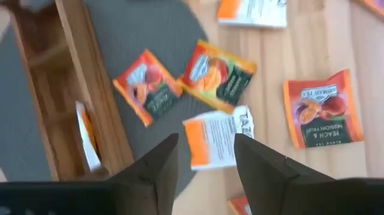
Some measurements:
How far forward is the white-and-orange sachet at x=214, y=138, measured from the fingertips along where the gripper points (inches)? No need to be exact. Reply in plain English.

Approx. 4 inches.

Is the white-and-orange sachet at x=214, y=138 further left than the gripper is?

no

